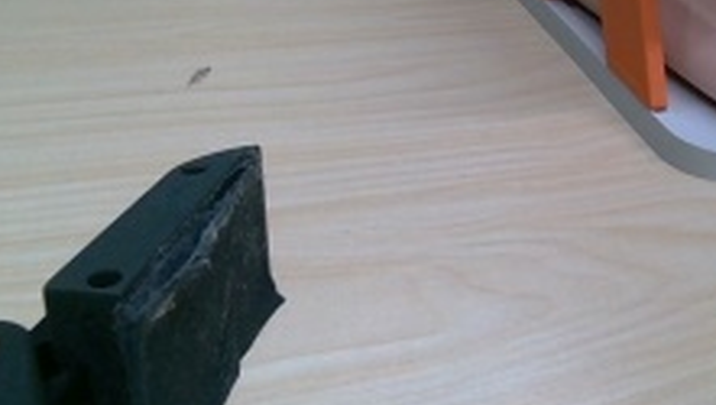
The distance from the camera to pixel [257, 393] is 0.18 metres.
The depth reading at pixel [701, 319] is 0.19 metres.
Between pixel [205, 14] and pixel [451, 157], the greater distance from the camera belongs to pixel [205, 14].
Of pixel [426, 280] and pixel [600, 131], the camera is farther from pixel [600, 131].
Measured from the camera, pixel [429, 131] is 0.26 metres away.
